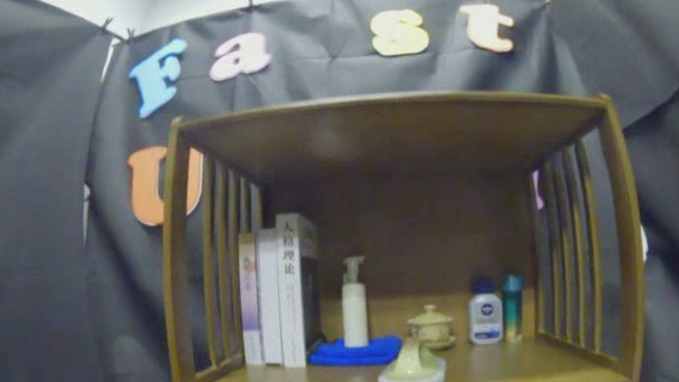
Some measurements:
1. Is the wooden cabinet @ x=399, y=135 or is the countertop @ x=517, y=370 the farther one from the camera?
wooden cabinet
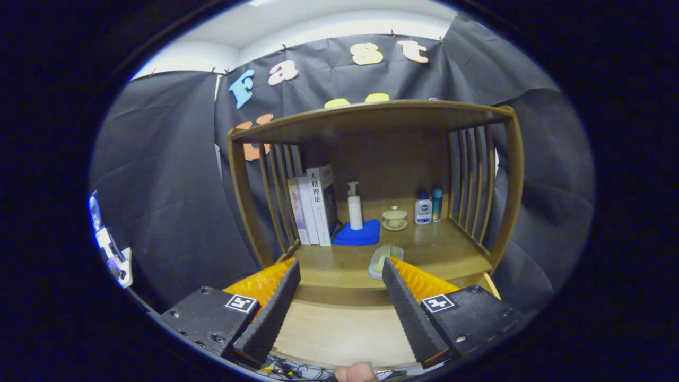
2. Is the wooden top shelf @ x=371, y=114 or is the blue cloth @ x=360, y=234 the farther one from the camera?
blue cloth
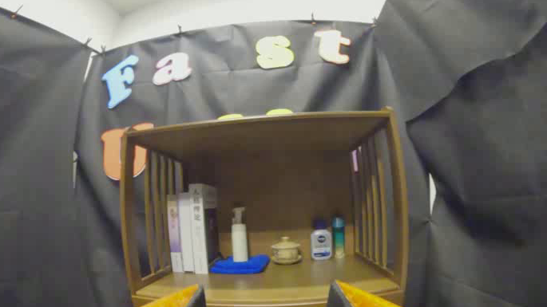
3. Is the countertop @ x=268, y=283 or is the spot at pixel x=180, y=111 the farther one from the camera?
spot at pixel x=180, y=111
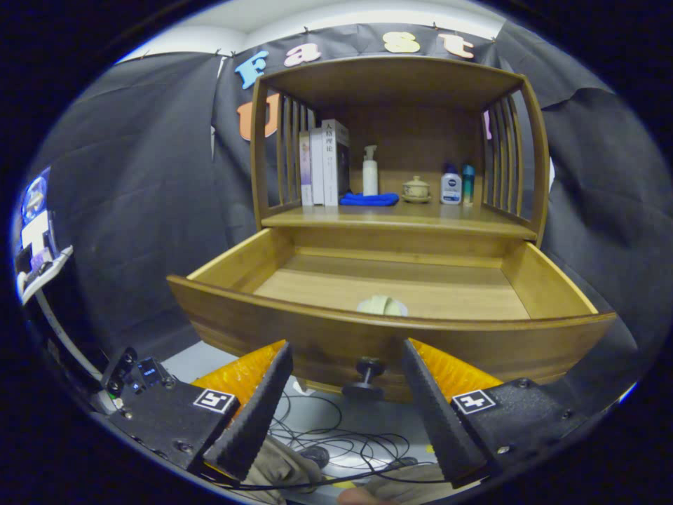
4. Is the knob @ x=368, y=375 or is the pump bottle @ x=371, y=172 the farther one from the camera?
pump bottle
